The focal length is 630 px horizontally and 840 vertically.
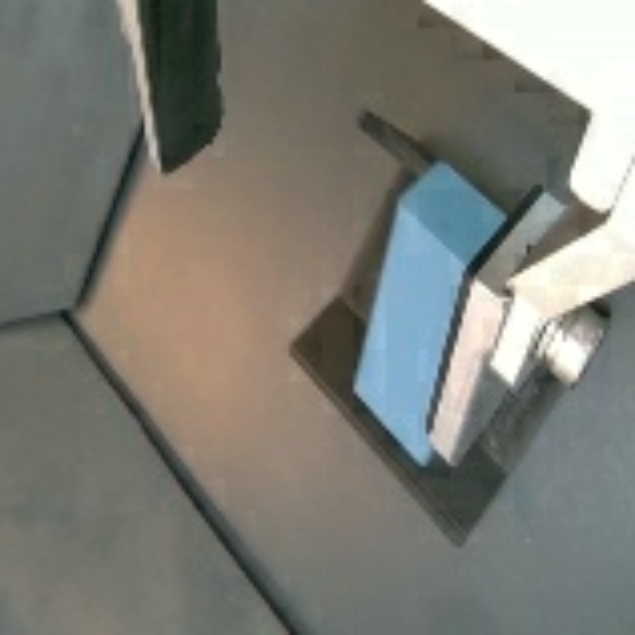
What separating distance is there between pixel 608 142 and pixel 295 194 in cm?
29.7

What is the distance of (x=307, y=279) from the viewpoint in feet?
1.256

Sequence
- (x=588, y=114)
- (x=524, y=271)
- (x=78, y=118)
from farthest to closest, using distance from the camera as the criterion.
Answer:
(x=78, y=118) > (x=588, y=114) > (x=524, y=271)

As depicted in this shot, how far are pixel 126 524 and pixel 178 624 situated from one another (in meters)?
0.063

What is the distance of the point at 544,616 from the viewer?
326mm

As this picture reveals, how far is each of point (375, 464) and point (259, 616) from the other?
0.108m

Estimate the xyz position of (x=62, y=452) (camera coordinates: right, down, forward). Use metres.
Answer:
(-0.180, 0.071, 0.427)

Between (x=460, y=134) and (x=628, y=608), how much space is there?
0.198m

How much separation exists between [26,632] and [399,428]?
0.841ft

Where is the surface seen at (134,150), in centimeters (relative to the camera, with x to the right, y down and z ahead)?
(-12.9, -8.8, 44.1)

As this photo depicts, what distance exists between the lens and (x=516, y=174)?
1.078ft

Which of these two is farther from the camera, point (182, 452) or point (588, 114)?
point (182, 452)

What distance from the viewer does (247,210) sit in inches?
15.78

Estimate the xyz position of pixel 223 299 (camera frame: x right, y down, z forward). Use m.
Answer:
(-0.062, -0.009, 0.411)

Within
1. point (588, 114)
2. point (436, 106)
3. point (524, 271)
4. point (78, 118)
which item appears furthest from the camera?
point (78, 118)

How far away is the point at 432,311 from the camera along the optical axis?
272 mm

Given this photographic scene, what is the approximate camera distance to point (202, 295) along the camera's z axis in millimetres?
418

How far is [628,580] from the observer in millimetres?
308

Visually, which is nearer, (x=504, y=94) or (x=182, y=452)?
(x=504, y=94)

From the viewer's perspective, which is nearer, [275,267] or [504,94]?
[504,94]

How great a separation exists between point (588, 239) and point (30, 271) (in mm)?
434

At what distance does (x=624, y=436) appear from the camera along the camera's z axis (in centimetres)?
30.8

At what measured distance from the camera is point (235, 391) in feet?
1.342
